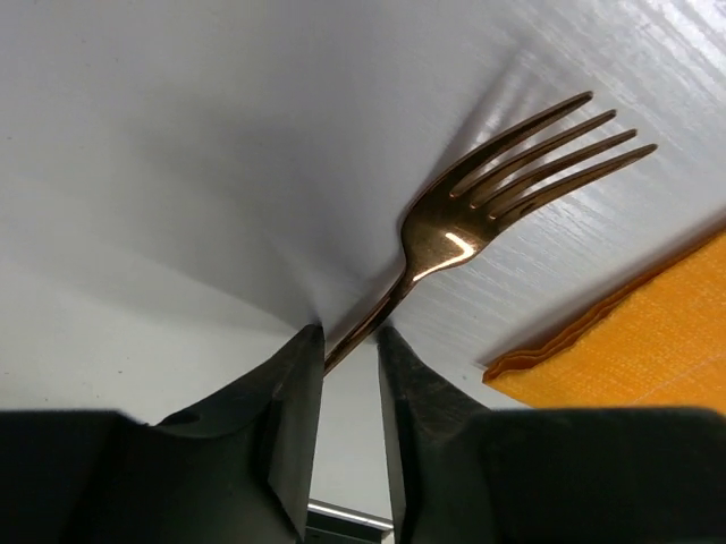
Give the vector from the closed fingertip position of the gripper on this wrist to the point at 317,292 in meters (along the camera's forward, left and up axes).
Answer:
(-0.012, 0.009, 0.012)

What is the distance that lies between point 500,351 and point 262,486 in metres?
0.101

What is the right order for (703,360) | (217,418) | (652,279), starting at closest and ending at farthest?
1. (217,418)
2. (652,279)
3. (703,360)

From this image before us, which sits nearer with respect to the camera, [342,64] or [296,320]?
[342,64]

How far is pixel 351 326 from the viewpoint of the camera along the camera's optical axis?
0.488 feet

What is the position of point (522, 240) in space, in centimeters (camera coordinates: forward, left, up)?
(11.8, -4.1, 1.0)

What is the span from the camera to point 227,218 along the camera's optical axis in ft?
0.389

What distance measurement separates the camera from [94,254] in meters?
0.132

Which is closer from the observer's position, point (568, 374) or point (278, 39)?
point (278, 39)

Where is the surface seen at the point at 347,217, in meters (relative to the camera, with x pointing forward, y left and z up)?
(0.116, 0.005, 0.016)

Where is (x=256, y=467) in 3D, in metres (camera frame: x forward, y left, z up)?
(0.073, 0.018, -0.031)

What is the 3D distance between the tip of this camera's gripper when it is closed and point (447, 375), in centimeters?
4.5

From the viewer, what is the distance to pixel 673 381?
0.155 metres

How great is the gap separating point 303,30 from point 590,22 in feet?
0.173

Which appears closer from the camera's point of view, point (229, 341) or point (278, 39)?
point (278, 39)

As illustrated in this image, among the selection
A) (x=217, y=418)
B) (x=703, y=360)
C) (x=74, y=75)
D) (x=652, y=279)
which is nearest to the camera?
(x=217, y=418)

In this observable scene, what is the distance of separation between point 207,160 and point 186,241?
3.0cm

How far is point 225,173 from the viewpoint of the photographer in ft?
0.356

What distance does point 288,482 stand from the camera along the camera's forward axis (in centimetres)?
10.2

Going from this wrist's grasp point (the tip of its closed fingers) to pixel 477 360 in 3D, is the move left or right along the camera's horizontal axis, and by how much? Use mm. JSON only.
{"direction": "right", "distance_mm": 45}

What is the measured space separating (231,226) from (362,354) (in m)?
0.067

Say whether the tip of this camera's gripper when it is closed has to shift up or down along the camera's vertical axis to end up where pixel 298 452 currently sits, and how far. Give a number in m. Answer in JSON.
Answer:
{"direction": "down", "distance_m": 0.028}

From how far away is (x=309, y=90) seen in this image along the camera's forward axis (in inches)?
3.63

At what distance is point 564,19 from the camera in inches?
3.13

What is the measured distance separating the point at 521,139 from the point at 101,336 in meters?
0.156

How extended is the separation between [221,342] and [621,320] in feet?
0.433

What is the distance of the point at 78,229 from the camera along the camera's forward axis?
0.125 m
